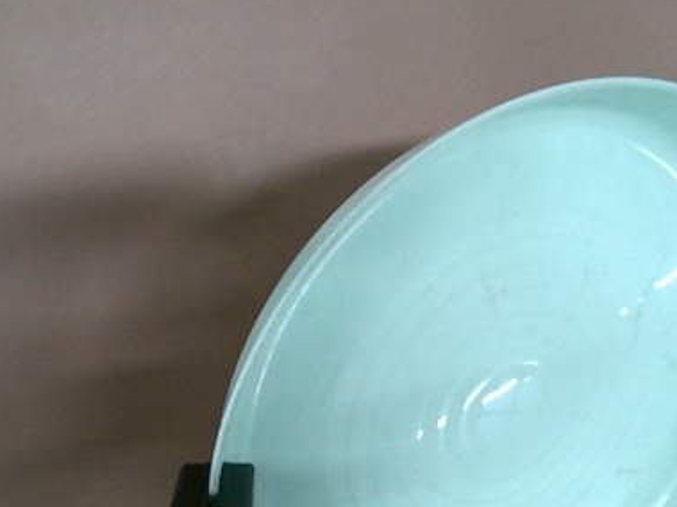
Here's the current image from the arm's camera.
From the camera, the surface at (156, 473) is more distant than the surface at (486, 413) by 79 millimetres.
Between the surface at (542, 359) and the surface at (340, 66), the one lying at greater depth is the surface at (340, 66).
The surface at (40, 409) sits 244 millimetres from the camera.
Measured point to point, the surface at (542, 359) and the surface at (40, 409) are 174 millimetres apart.
Seen from the camera, the surface at (470, 420) lies at a depth of 180 millimetres.
The distance between the lens and the surface at (117, 384) is 249 millimetres.
